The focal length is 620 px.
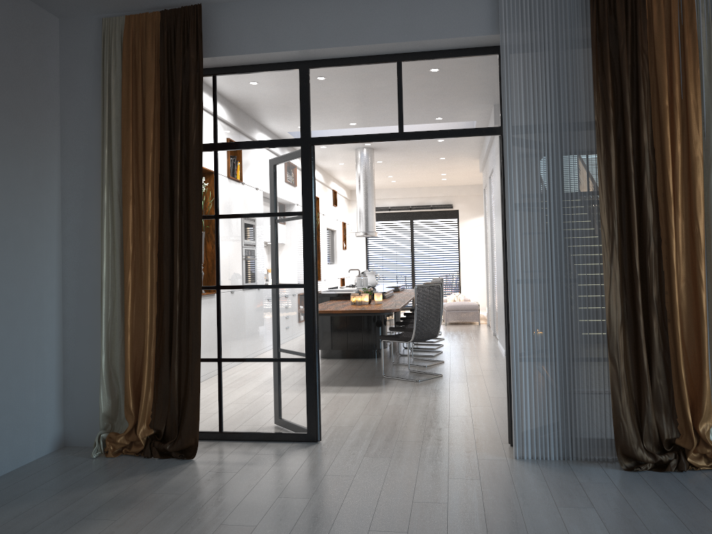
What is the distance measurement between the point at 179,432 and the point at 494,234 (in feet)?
23.4

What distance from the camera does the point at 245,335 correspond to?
174 inches

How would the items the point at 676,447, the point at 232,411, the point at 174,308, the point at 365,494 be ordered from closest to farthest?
the point at 365,494 → the point at 676,447 → the point at 174,308 → the point at 232,411

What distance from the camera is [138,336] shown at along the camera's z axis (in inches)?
166

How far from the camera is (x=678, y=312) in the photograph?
3.62m

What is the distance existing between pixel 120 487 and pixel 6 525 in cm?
61

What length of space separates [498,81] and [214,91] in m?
2.02

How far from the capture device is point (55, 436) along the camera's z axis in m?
4.30

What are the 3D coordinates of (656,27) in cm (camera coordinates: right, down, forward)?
(183, -136, 375)

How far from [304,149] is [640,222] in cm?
225

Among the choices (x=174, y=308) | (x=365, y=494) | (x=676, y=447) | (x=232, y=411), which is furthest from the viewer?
(x=232, y=411)

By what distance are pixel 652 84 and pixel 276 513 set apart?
10.8 ft

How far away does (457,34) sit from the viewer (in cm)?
402

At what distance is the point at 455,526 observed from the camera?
2.89m

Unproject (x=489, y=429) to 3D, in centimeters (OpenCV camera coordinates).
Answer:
(99, 132, 455)

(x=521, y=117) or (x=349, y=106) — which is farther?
(x=349, y=106)

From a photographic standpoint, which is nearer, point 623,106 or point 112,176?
point 623,106

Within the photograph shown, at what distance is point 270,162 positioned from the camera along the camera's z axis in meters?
4.42

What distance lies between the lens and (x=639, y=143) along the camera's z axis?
374 centimetres

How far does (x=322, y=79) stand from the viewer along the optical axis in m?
4.38

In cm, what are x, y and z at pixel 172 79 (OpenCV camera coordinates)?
(-126, -118, 425)

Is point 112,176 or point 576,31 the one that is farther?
point 112,176

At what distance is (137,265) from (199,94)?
1.25 metres
